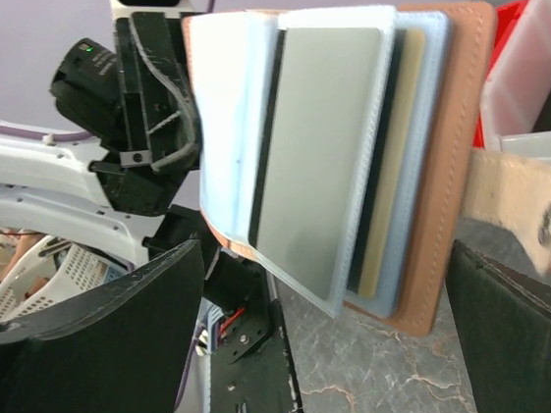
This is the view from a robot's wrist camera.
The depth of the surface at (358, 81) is 122 millimetres.
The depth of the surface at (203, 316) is 641 millimetres.
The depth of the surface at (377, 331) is 371 millimetres.
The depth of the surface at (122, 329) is 94 millimetres.
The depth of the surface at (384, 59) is 115 millimetres.
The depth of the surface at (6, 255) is 1204 millimetres.
